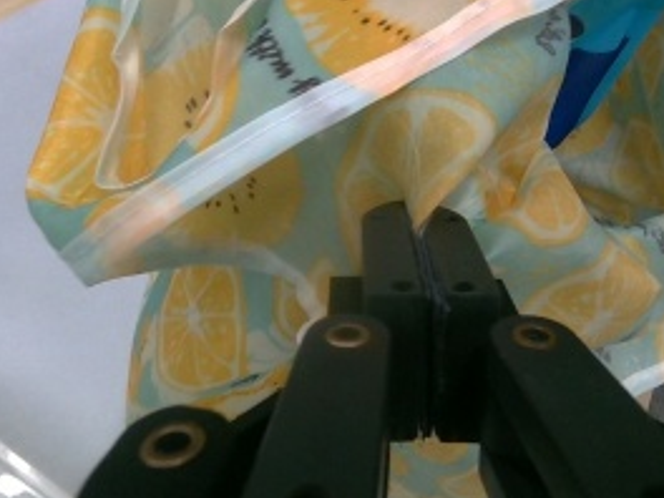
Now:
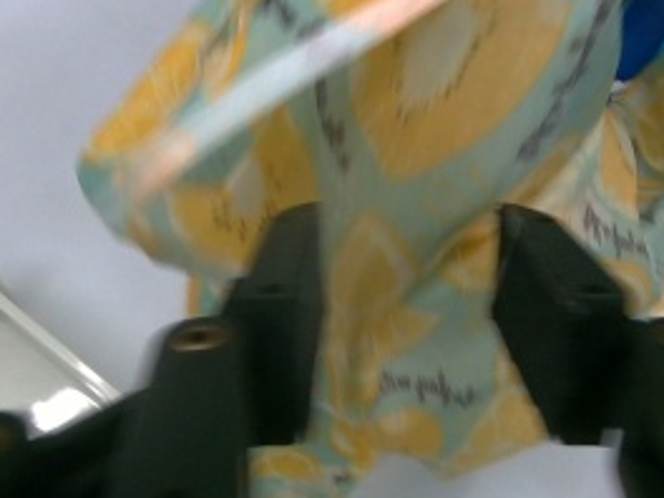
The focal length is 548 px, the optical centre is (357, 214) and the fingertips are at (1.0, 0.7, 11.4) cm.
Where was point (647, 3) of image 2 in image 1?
[566, 77]
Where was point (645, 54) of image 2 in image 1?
[570, 120]
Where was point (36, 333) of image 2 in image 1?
out of view
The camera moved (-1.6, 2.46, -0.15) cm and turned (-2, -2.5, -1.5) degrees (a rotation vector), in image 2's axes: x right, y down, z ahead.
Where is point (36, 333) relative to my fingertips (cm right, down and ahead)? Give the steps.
In image 1: out of view, so can't triangulate
Depth ≈ 23.4 cm
Right of the camera ≈ -13.9 cm
Down from the camera ≈ 5.1 cm
Offset = (right, down, depth) - fingertips = (-13.9, 5.1, 23.4) - (1.0, 0.7, 11.4) = (-14.9, 4.4, 12.0) cm
Between the fingers? no
